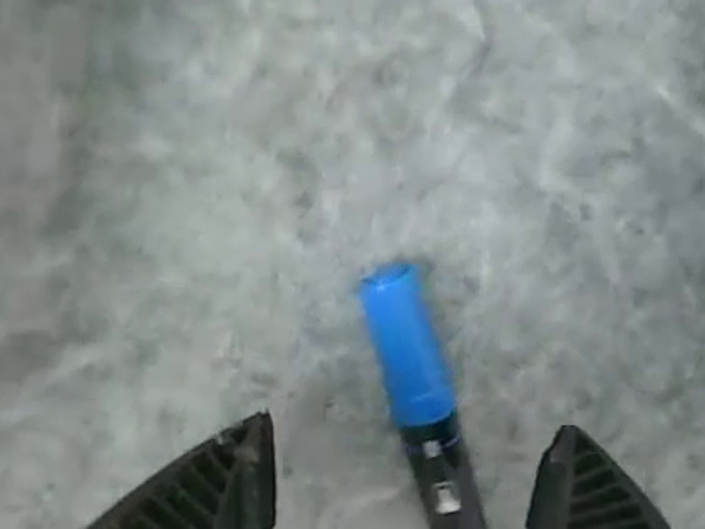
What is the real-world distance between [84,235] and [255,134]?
0.032m

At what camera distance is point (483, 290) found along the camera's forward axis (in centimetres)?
13.2

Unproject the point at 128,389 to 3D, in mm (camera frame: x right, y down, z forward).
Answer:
(-39, 22, 129)

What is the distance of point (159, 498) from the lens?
10.6 centimetres

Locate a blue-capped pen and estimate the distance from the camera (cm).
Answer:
(406, 337), 12.6 cm

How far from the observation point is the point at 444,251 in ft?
0.425

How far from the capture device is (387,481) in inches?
5.44

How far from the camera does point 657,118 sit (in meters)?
0.129

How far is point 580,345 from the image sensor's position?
0.136m

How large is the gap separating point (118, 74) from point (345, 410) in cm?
6.8

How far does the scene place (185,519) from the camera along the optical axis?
0.343 feet

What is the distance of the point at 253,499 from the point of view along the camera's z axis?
0.381 ft

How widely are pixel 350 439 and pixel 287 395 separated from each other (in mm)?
15

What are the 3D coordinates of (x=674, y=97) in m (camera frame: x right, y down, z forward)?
(0.053, -0.027, 0.128)

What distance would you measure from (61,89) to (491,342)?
82mm
